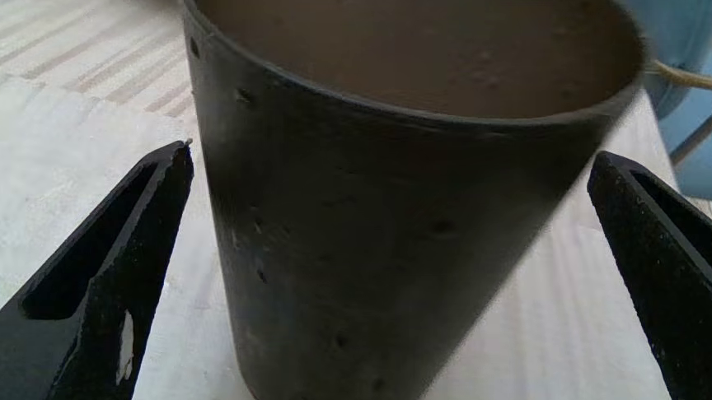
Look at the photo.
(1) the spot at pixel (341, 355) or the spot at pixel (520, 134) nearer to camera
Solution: spot at pixel (520, 134)
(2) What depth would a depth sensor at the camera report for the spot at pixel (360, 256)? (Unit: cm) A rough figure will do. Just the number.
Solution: 9
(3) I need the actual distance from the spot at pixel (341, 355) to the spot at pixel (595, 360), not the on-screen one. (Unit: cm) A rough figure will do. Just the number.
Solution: 12
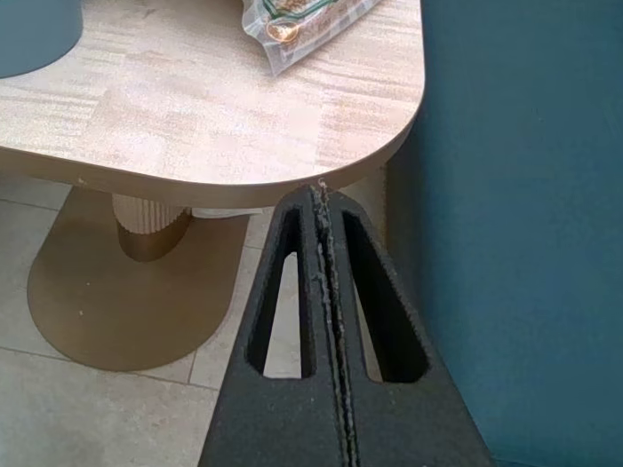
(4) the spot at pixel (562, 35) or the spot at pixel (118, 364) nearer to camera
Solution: spot at pixel (118, 364)
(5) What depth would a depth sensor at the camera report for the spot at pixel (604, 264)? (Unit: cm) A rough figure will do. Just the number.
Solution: 73
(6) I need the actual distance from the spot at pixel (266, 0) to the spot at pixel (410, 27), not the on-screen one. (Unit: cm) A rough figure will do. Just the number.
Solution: 12
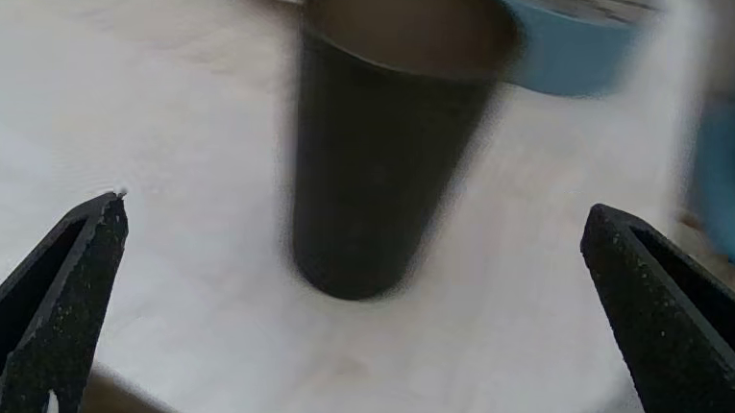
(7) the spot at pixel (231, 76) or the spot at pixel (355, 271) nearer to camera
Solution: spot at pixel (355, 271)
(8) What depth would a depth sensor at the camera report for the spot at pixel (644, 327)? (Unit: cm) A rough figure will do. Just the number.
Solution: 11
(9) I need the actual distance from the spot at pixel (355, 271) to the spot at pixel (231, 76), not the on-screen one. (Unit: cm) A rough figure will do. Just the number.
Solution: 20
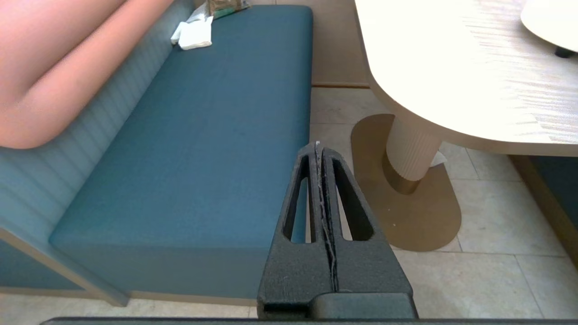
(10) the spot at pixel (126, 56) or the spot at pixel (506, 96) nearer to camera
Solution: spot at pixel (506, 96)
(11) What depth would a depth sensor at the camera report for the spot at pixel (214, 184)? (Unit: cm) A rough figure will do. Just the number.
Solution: 67
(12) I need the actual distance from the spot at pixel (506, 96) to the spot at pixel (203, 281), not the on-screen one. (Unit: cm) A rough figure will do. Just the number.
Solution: 72
